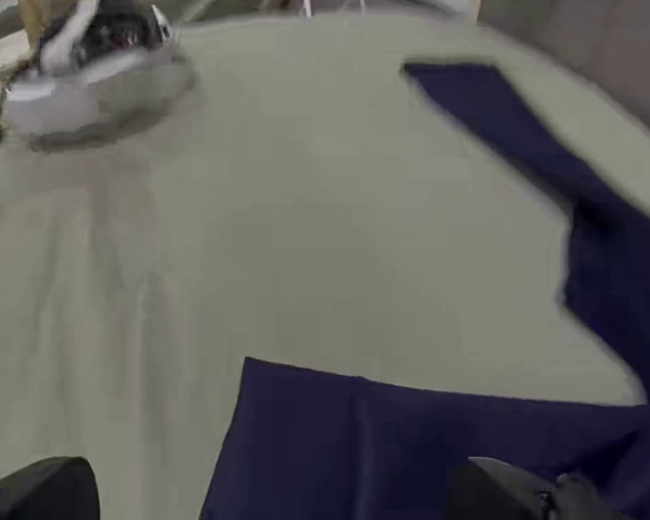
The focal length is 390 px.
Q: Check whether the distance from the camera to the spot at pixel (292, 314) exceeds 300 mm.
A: No
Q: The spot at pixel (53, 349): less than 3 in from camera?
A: No
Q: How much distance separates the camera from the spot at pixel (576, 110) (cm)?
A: Estimated at 46.2 cm.
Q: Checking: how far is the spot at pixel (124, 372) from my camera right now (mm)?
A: Roughly 177 mm from the viewpoint.
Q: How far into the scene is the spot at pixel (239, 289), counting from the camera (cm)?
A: About 21.8 cm.
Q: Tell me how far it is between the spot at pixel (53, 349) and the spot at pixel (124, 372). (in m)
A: My estimate is 0.050 m.
